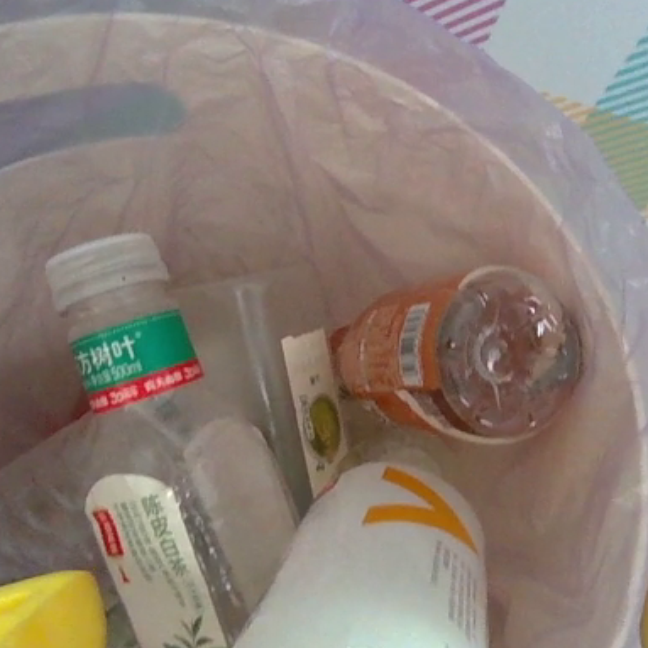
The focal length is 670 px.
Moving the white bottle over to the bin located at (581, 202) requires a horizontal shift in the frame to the right.
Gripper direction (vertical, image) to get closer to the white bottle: down.
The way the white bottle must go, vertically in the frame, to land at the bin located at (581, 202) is up.
